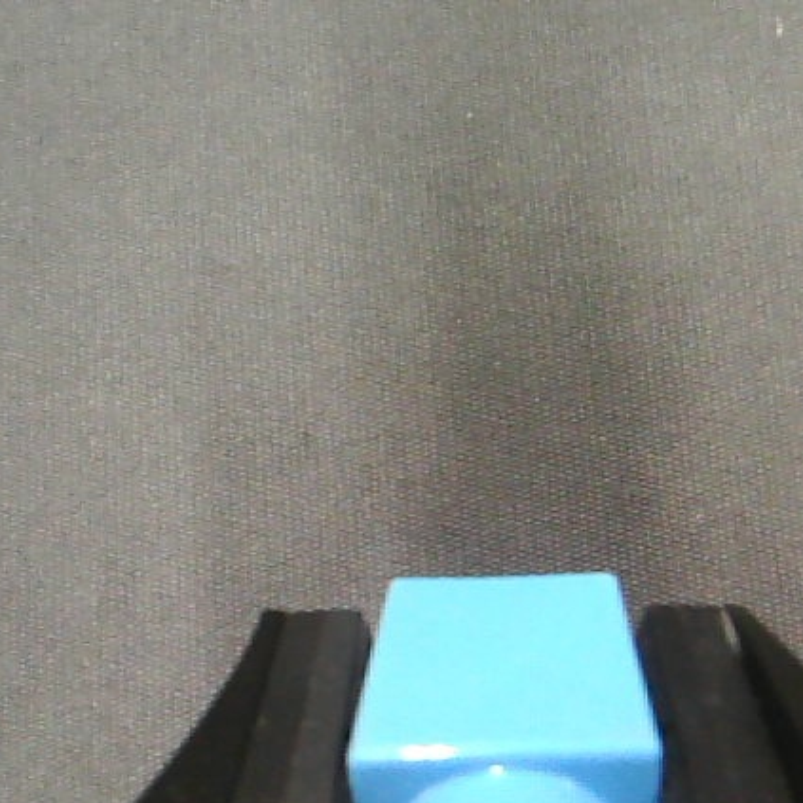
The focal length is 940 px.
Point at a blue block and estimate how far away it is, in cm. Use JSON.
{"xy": [505, 748], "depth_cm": 8.0}
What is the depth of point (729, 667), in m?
0.09
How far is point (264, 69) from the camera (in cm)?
27.2
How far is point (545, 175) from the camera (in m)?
0.27
